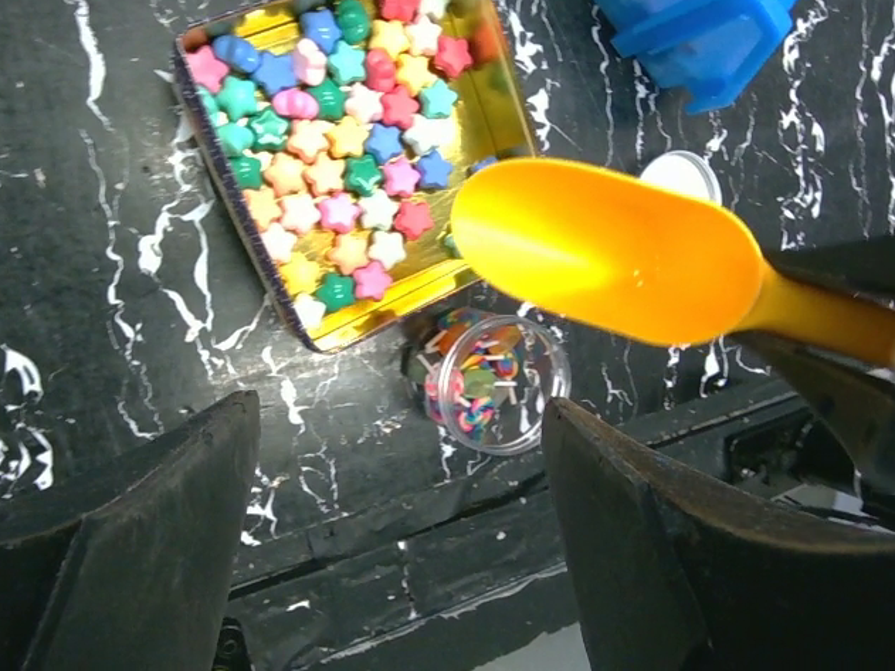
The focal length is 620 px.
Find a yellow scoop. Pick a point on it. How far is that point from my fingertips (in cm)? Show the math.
Where the fingertips would meet: pixel (397, 409), depth ~ 14.9 cm
Yellow scoop: pixel (633, 258), depth ~ 24.8 cm
Ahead = object depth - fingertip depth = 24.8 - 14.9 = 9.9 cm
Right of the fingertips ~ 9.4 cm
Down from the fingertips ~ -4.9 cm
Distance = sqrt(ahead**2 + right**2 + down**2) = sqrt(9.9**2 + 9.4**2 + (-4.9)**2) = 14.5 cm
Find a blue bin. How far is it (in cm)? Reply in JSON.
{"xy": [699, 36], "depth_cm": 36.2}
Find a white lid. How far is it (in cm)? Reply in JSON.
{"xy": [680, 170], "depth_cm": 45.5}
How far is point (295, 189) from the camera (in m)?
0.343
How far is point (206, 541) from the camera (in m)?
0.112
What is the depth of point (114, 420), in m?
0.338
